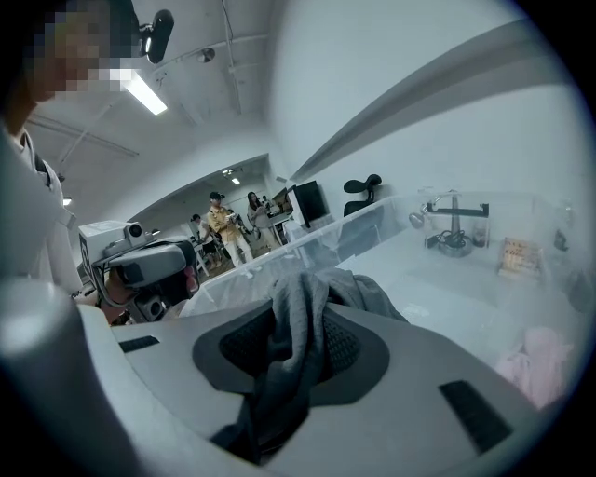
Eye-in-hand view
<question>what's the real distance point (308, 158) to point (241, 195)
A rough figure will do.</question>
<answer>3.9 metres</answer>
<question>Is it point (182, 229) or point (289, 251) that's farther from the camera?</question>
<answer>point (182, 229)</answer>
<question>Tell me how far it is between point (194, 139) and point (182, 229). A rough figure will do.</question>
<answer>3.4 metres</answer>
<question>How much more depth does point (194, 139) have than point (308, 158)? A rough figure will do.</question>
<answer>0.6 metres</answer>
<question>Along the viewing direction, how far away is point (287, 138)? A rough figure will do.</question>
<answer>1.8 metres</answer>
